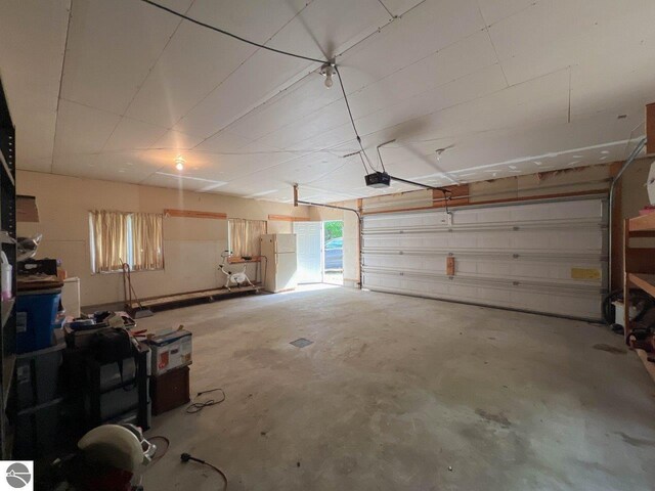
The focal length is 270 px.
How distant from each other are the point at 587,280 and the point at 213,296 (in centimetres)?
747

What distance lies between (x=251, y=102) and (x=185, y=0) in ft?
3.44

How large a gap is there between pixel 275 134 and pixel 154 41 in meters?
1.54

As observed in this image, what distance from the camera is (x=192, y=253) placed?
21.5 ft

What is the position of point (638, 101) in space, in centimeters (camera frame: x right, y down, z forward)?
(282, -131, 241)

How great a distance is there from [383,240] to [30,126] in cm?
662

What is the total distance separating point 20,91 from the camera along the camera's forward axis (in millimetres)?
2166

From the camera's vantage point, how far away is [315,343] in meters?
3.69

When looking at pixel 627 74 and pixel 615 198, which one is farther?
pixel 615 198

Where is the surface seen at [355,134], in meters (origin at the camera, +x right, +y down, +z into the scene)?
(0.34, -1.32, 3.16)

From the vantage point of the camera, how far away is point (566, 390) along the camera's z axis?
8.11 ft

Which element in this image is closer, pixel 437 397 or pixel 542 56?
pixel 542 56

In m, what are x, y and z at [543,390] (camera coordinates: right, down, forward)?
(2.02, 1.35, 2.48)

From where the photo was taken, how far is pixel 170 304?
18.6 feet

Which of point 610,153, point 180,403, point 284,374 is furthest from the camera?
point 610,153

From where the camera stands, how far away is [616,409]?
7.18 feet

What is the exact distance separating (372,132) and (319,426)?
2969 millimetres

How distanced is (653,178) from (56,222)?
789 cm

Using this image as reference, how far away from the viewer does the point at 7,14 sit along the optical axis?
1.46 m

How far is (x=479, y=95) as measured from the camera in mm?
2336

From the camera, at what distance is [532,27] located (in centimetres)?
158

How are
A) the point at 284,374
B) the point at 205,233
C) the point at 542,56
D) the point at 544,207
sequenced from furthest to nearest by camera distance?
the point at 205,233 → the point at 544,207 → the point at 284,374 → the point at 542,56

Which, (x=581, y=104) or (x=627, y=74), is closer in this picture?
(x=627, y=74)
